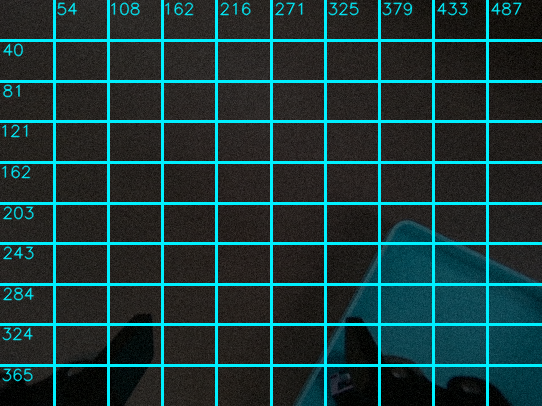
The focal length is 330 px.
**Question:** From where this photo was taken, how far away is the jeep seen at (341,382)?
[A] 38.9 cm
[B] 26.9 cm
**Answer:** A

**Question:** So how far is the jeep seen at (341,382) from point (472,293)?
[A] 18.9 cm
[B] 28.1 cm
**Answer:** A

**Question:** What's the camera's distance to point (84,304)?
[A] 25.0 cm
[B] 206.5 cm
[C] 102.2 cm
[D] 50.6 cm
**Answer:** D

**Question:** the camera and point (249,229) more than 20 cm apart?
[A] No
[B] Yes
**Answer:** B

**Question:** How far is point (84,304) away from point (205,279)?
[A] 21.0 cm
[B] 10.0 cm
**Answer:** A

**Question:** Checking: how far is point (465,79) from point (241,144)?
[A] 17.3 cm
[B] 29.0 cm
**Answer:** B

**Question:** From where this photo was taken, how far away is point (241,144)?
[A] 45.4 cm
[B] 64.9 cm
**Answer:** A

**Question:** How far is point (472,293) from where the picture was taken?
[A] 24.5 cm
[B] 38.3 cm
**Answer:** B

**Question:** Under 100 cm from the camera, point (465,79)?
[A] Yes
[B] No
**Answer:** A

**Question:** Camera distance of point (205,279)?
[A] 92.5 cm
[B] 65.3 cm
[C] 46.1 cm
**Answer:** C

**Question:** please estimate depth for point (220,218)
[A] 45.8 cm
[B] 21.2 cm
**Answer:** A

